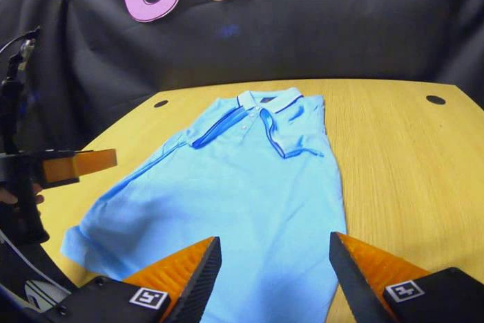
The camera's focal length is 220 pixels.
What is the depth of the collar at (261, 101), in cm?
54.2
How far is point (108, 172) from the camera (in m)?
0.386
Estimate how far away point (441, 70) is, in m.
0.511
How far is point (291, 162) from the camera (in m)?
0.332
